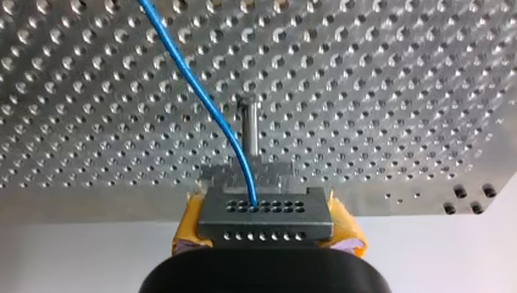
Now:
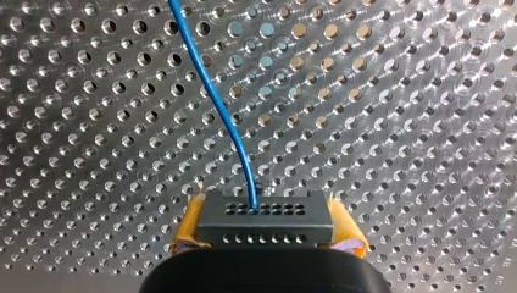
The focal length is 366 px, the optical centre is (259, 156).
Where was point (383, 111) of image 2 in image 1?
[375, 20]
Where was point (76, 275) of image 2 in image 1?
[71, 189]
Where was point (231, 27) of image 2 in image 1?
out of view
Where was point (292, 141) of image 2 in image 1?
[277, 55]
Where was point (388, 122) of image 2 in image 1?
[379, 32]
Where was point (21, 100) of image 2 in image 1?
out of view
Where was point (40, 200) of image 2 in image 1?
[18, 125]
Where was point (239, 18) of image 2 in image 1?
out of view
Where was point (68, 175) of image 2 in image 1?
[42, 99]
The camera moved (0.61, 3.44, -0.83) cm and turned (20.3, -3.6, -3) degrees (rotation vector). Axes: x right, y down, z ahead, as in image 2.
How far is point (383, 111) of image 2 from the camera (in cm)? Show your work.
Same point in image 1: (375, 20)
Lens distortion: small
Corrected for the turn = (375, 20) rotated by (-20.3, 3.6, 3) degrees = (396, 161)
Parallax in y = 161 - 111 = 50 px
Pixels from centre = 161 - 156 = 5 px
Depth = (focal length * move down - pixels from centre * move ahead) / parallax = (366 * 3.44 - 5 * (-0.83)) / 50 = (1259.04 - (-4.15)) / 50 = 1263.19 / 50 = 25.3 cm
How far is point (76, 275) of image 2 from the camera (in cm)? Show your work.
Same point in image 1: (71, 189)
Lens distortion: small
Corrected for the turn = (71, 189) rotated by (-20.3, 3.6, 3) degrees = (78, 316)
Parallax in y = 316 - 275 = 41 px
Pixels from centre = 316 - 156 = 160 px
Depth = (focal length * move down - pixels from centre * move ahead) / parallax = (366 * 3.44 - 160 * (-0.83)) / 41 = (1259.04 - (-132.8)) / 41 = 1391.84 / 41 = 33.9 cm
